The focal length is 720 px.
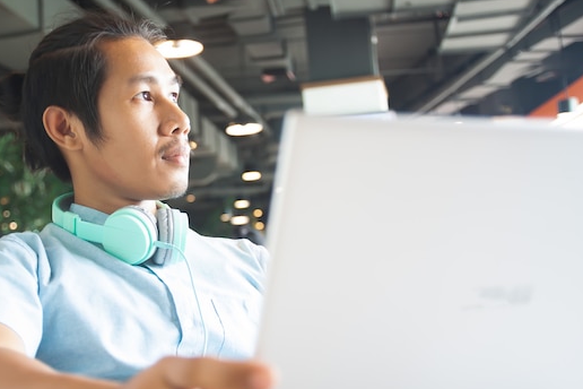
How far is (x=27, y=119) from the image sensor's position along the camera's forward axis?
5.08 feet

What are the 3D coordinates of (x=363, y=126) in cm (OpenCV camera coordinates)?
(6, -6, 63)

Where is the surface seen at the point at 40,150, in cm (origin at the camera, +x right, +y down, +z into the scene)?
(-55, -10, 156)

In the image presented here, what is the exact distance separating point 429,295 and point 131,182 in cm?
83

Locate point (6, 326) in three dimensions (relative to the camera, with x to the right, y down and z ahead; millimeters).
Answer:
(-398, 184, 995)

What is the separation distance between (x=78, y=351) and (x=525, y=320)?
725mm

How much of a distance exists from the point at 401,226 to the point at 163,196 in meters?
0.80

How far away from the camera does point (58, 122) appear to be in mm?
1455

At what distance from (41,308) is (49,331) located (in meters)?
0.06

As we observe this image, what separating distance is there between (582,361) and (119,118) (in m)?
0.93

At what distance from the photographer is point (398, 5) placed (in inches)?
252

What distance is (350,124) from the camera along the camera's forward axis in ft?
2.04

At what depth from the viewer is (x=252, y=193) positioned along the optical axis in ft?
68.6

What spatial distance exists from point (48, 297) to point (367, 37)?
596 centimetres

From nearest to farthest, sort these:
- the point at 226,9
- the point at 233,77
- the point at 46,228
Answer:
the point at 46,228 < the point at 226,9 < the point at 233,77

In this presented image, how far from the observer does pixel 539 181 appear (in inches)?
29.4

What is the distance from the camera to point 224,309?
1403 millimetres

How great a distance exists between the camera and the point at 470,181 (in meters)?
0.70

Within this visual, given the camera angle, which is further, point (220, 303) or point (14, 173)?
point (14, 173)

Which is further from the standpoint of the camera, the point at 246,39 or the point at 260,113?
the point at 260,113

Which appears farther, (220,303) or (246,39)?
(246,39)

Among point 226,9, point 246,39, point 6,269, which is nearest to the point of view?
point 6,269

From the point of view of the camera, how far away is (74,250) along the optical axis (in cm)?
131
